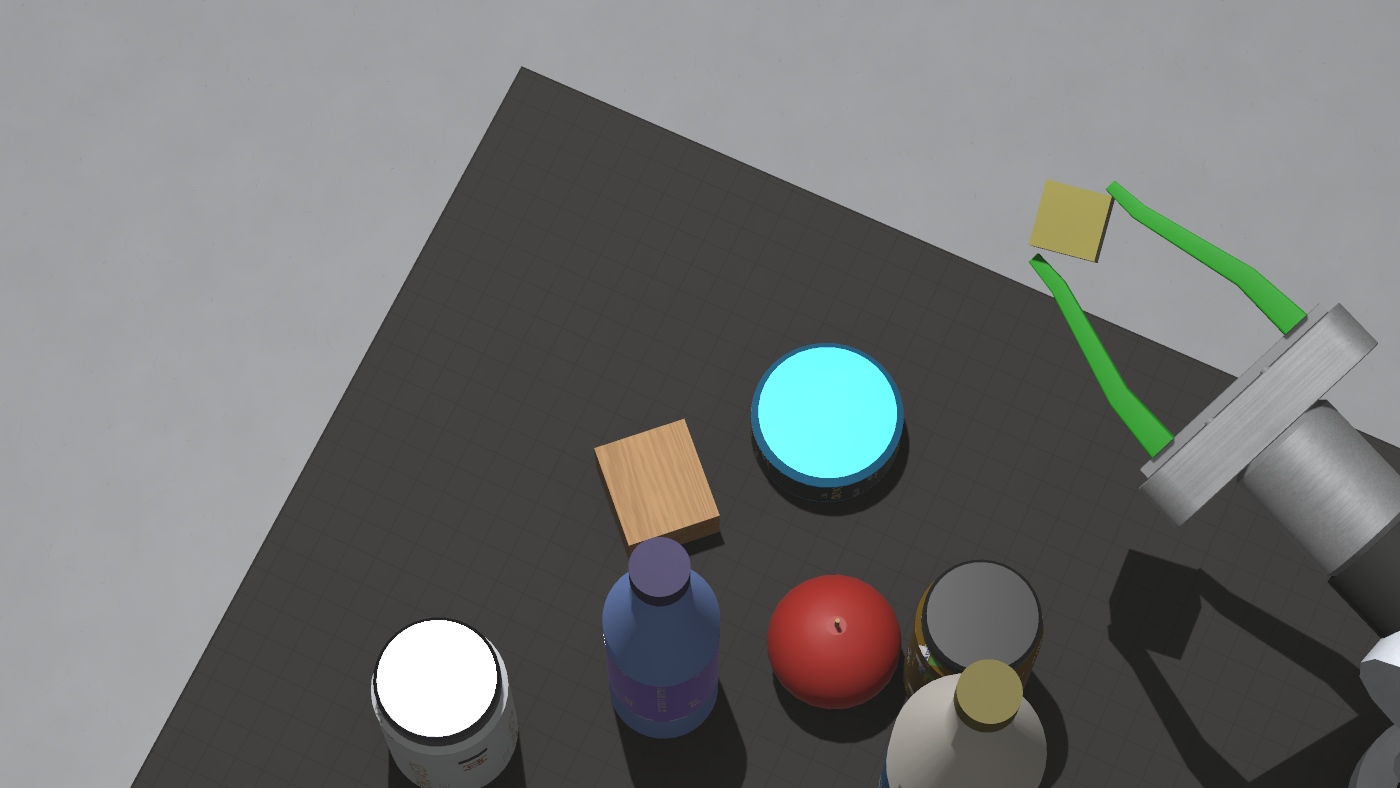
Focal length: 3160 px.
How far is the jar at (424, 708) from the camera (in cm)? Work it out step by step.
Actual span ≈ 7.1 cm
Edges: (378, 719), (510, 690)
Apparent span = sqrt((510 - 378)^2 + (719 - 690)^2) = 135 px
Distance = focal length * actual span / apparent span = 3160 * 7.1 / 135 = 166.2 cm
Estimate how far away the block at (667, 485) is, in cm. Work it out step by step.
Actual span ≈ 5.5 cm
Edges: (610, 505), (704, 474)
Apparent span = sqrt((704 - 610)^2 + (505 - 474)^2) = 99 px
Distance = focal length * actual span / apparent span = 3160 * 5.5 / 99 = 175.6 cm
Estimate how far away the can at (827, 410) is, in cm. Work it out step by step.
Actual span ≈ 8.9 cm
Edges: (827, 343), (827, 501)
Apparent span = 501 - 343 = 158 px
Distance = focal length * actual span / apparent span = 3160 * 8.9 / 158 = 178.0 cm
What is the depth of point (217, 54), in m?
2.815
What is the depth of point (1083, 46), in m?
2.820
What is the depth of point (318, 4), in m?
2.832
